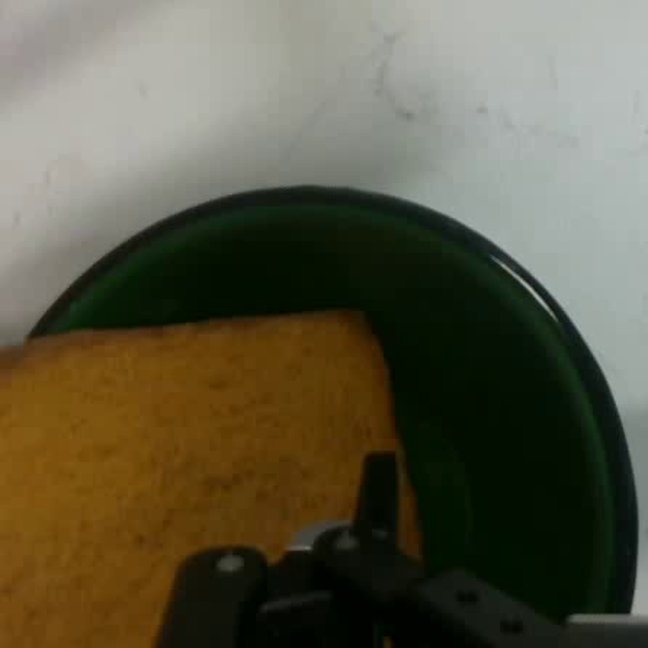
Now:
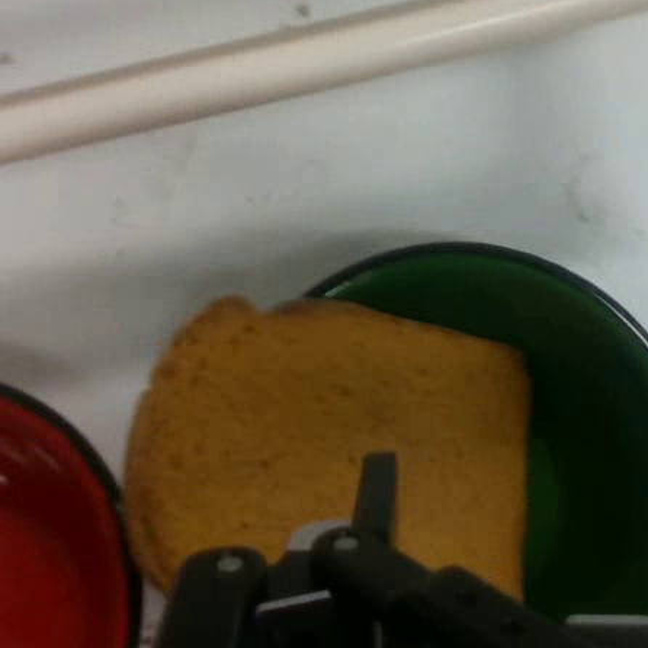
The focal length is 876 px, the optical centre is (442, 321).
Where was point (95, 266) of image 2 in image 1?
out of view
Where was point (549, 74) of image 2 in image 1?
out of view
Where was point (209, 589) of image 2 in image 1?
on the gripper
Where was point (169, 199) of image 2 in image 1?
out of view
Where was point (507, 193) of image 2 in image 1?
[304, 116]
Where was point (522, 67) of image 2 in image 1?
out of view
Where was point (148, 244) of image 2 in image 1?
out of view
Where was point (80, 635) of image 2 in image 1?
out of view
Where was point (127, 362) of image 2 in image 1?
out of view
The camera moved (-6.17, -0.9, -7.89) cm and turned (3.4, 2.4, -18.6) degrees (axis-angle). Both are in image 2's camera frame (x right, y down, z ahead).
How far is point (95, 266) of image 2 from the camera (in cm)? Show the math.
Same point in image 1: out of view, so can't triangulate
Estimated depth ≈ 35.7 cm
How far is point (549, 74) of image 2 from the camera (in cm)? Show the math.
Same point in image 1: out of view, so can't triangulate
Estimated depth ≈ 37.1 cm
